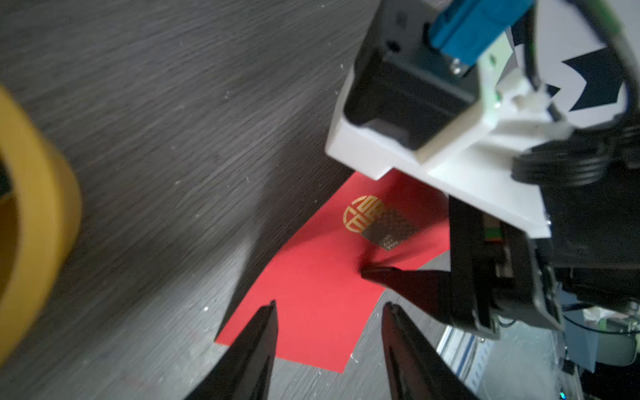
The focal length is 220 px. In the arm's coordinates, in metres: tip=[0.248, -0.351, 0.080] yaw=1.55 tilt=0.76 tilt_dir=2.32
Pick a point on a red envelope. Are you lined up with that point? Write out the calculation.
Red envelope: pixel (312, 294)
Spot straight below the gripper: (273, 279)
Offset right in the picture ≈ 0.026 m
Offset up in the picture ≈ -0.013 m
Picture right, in the arm's axes = (cos(yaw), sin(yaw)) = (cos(1.55), sin(1.55)) = (0.021, 1.000)
Picture up, in the arm's axes = (-sin(yaw), cos(yaw)) = (-1.000, 0.021)
Move = offset right × picture right + offset up × picture up = 0.026 × (0.021, 1.000) + (-0.013) × (-1.000, 0.021) = (0.014, 0.026) m
Goal = tip + move = (0.248, -0.351) + (0.014, 0.026) = (0.262, -0.325) m
Distance to move = √(0.014² + 0.026²) = 0.030 m
Lined up (within 0.02 m)? 0.030 ≥ 0.02, so no
